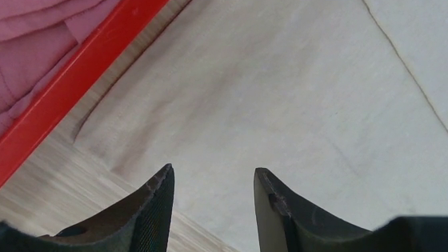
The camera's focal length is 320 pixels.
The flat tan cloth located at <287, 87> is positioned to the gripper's right.
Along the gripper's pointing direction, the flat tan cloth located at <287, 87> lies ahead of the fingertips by 10.3 centimetres.
